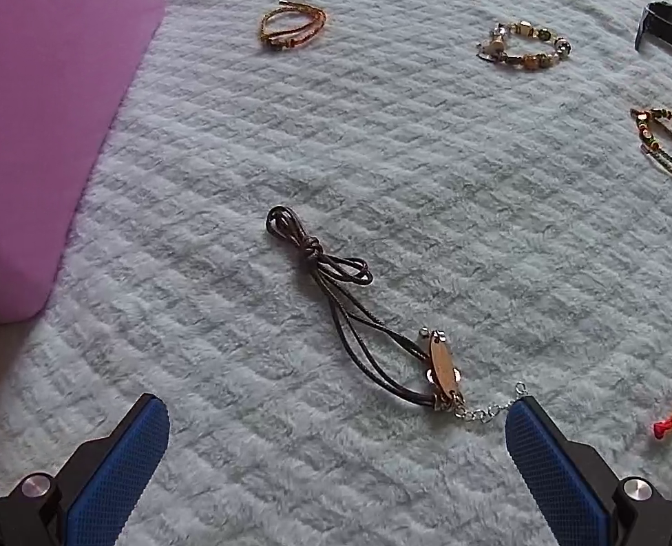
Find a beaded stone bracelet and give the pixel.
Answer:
[524,44]

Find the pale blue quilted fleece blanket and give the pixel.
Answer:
[339,542]

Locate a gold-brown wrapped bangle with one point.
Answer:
(289, 25)

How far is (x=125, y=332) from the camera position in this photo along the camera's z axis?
0.530 ft

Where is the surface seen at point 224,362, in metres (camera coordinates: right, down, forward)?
(-0.042, 0.034, 0.154)

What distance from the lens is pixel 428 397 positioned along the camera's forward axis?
142 millimetres

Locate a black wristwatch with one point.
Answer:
[671, 26]

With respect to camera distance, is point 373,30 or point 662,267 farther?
point 373,30

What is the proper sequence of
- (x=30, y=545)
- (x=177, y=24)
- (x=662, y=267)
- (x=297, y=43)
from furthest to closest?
(x=177, y=24) > (x=297, y=43) > (x=662, y=267) > (x=30, y=545)

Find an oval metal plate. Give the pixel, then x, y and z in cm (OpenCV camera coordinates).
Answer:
(441,363), at (3.8, 3.2, 14.6)

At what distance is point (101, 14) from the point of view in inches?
7.23

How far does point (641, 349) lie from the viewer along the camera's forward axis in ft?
0.480

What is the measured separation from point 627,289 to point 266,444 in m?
0.168

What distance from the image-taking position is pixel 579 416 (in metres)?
0.137

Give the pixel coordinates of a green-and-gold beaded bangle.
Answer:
(665, 140)

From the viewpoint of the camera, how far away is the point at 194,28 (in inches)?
11.13

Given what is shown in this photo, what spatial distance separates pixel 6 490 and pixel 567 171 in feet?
1.028

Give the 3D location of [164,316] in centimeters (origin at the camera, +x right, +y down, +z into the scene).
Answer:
(-7.1, 1.8, 16.5)

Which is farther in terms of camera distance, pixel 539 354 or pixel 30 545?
pixel 539 354

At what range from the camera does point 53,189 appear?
16.8 centimetres

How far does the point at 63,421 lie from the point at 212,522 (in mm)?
78

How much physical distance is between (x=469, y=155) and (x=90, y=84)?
208mm

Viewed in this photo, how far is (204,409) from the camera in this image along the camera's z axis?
145mm
